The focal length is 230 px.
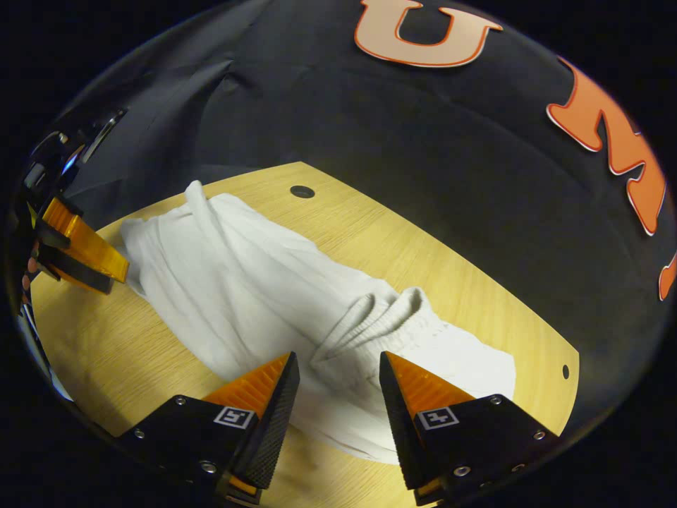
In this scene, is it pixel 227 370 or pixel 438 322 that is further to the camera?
pixel 438 322

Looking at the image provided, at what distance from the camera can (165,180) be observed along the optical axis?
23.05 inches

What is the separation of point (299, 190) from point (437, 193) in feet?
0.978

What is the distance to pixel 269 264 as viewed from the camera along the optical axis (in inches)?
11.43

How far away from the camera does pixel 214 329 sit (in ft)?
0.654

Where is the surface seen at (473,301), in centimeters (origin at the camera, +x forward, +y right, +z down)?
(37.2, 26.1, 10.2)

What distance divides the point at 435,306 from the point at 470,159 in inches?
11.78

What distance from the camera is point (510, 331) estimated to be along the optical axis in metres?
0.336

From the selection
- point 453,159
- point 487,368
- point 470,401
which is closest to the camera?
point 470,401

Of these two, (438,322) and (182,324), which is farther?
(438,322)

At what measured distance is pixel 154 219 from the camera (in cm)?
27.2

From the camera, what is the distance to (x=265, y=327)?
22.3 cm

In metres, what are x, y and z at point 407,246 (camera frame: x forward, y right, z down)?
(0.437, 0.139, -0.017)

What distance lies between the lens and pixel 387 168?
0.443m

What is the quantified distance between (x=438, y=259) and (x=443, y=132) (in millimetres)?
286

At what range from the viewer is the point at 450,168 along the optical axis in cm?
35.7

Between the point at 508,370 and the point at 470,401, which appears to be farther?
the point at 508,370

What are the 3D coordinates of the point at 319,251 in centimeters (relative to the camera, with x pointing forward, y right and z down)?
(33.9, -2.9, -0.4)

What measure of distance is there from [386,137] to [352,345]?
1.385 feet

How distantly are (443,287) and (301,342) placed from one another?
0.285 m

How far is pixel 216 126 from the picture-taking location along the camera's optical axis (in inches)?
20.34

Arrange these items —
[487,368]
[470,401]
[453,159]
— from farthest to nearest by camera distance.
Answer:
[453,159] → [487,368] → [470,401]

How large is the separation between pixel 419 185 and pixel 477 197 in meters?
0.121
